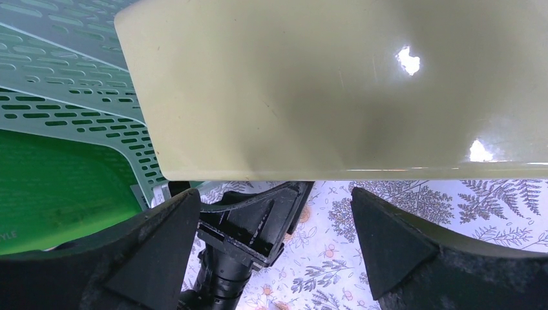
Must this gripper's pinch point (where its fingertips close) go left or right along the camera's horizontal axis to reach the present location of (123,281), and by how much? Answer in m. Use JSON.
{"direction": "left", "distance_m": 0.041}

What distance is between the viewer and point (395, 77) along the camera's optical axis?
5.52 inches

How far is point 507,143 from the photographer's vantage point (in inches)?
5.07

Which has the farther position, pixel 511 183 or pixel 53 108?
pixel 53 108

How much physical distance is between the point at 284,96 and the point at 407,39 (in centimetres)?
7.3

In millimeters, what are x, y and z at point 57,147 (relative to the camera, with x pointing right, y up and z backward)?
(-279, 14, -353)

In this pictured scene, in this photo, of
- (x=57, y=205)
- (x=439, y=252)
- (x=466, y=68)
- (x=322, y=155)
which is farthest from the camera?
(x=57, y=205)

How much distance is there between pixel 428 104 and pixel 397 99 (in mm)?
15

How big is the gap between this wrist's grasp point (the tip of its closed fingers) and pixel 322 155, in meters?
0.045

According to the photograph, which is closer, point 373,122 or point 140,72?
point 373,122

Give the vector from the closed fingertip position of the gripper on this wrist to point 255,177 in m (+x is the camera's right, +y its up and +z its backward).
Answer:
(-0.015, 0.004, -0.058)

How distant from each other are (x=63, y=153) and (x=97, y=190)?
6.1 centimetres

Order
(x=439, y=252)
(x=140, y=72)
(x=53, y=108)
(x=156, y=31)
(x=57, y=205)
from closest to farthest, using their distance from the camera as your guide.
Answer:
(x=439, y=252) < (x=156, y=31) < (x=140, y=72) < (x=57, y=205) < (x=53, y=108)

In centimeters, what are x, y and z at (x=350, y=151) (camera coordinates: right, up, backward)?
(4.4, 0.4, -16.7)

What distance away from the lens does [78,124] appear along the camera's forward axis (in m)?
0.383

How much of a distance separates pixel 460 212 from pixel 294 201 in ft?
0.608

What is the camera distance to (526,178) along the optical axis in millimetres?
135

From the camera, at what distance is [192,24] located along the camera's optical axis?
0.607 ft

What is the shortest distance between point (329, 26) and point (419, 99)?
0.060 m

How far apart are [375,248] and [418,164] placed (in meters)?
0.064

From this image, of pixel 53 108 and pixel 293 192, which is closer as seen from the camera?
pixel 293 192

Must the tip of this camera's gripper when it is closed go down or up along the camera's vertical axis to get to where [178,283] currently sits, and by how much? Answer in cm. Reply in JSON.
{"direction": "down", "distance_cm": 3.4}

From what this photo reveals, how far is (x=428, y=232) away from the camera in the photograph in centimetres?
8.4

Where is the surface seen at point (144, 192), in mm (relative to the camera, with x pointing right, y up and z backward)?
(-198, -52, -417)

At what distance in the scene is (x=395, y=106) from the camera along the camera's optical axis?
14.6 centimetres

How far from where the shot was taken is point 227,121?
7.88 inches

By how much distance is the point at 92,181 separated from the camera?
37.0cm
